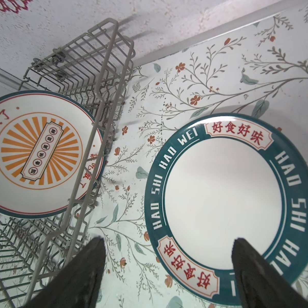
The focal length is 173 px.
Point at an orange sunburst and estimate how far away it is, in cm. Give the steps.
Pixel: (30, 154)
Edges: (39, 113), (39, 188)
Size in the image = 188 - 113 = 75 px
Actual size ≈ 11.0 cm
Depth = focal length * actual size / size in the image = 173 * 11.0 / 75 = 25.4 cm
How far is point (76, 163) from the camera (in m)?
0.305
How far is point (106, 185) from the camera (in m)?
0.312
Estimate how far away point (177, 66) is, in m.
0.300
